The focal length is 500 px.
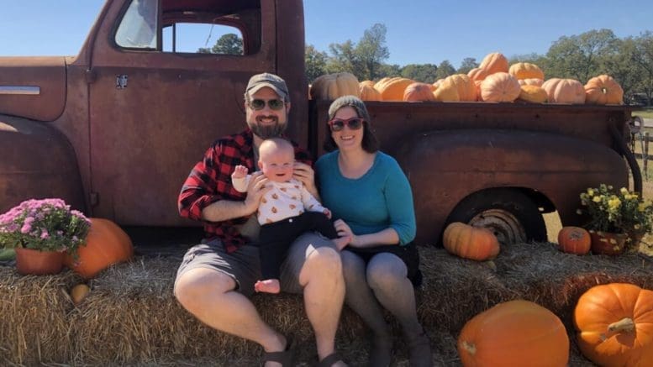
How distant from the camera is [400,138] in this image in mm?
3643

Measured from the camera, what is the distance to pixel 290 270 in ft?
8.56

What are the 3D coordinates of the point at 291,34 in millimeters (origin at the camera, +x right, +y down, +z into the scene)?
(-249, -1056, 3496)

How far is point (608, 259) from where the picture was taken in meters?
3.53

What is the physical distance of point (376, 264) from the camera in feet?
8.45

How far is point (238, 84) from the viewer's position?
343cm

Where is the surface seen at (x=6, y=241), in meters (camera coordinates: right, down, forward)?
(-1.83, 0.33, 2.83)

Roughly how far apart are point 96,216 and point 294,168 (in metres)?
1.62

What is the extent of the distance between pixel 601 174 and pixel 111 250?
3.43 meters

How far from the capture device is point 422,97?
3.75 meters

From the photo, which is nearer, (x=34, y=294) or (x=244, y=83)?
(x=34, y=294)

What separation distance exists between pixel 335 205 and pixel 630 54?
66.5 m

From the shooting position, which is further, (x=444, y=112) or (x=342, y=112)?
(x=444, y=112)

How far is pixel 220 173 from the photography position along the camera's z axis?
278 cm

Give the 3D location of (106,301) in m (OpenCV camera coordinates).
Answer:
(-1.25, 0.67, 2.81)

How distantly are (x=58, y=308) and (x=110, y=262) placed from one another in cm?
39

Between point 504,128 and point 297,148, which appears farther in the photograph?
point 504,128

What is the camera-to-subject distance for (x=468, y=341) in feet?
9.05

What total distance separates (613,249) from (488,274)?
1.05 metres

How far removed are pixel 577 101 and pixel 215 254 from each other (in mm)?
3049

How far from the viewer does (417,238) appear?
358cm
